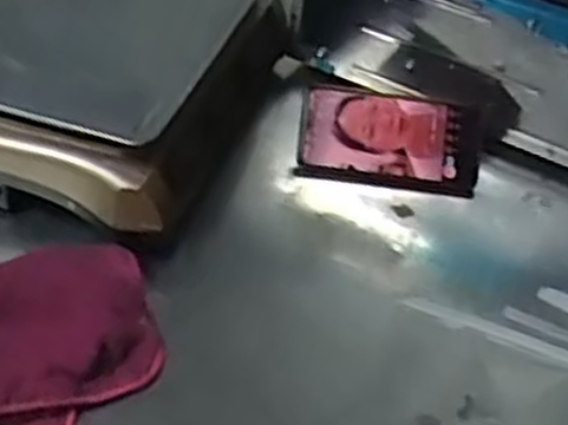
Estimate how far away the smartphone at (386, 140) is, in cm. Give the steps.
Edges: (299, 129), (480, 152)
True span parallel to the image plane ≈ 16.4 cm
Span in the image = √((480 - 299)² + (152 - 129)²) = 182 px
Focal length ≈ 870 px
Distance = focal length · true span / span in the image = 870 · 16.4 / 182 = 78.4 cm
